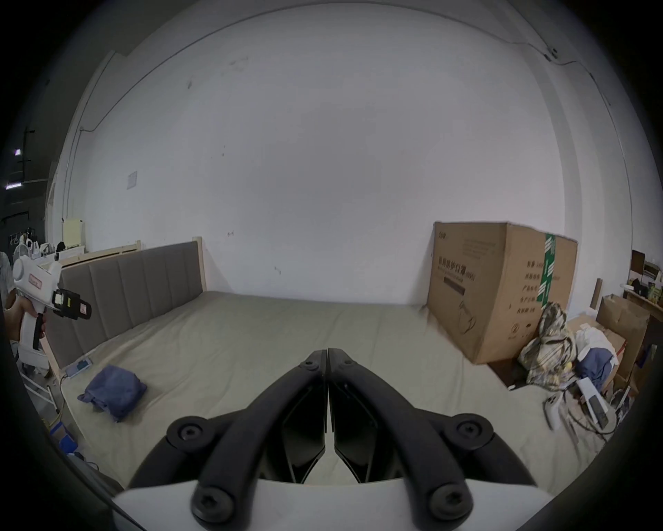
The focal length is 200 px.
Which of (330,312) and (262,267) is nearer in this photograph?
(330,312)

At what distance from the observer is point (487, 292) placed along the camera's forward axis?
52.8 cm

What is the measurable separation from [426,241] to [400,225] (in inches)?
7.02

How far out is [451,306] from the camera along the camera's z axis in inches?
30.75

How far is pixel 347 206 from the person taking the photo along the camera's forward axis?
3.446 ft

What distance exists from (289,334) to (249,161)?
1032mm

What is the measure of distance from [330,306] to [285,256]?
1.296ft

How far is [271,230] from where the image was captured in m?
1.124

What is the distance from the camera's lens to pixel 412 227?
1.033 meters

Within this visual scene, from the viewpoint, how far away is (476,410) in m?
0.335

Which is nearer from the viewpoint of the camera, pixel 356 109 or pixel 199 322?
pixel 199 322

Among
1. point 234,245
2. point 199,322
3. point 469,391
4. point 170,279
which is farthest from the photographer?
point 234,245

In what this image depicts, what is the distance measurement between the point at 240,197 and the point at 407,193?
0.999 m

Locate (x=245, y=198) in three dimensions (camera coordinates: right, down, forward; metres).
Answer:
(-0.536, -0.417, 1.102)

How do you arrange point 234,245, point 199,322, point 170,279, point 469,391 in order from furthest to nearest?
1. point 234,245
2. point 170,279
3. point 199,322
4. point 469,391

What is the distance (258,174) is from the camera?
3.482ft

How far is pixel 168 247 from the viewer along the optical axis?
34.60 inches

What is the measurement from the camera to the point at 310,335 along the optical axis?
762 mm

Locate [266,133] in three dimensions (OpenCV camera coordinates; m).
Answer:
(-0.406, -0.822, 1.002)

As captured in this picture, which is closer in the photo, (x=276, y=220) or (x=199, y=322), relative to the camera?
(x=199, y=322)

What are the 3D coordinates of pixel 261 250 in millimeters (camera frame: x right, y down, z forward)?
(-430, -96, 1156)

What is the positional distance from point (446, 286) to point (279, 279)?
0.941 metres

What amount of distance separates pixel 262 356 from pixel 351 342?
0.338 metres
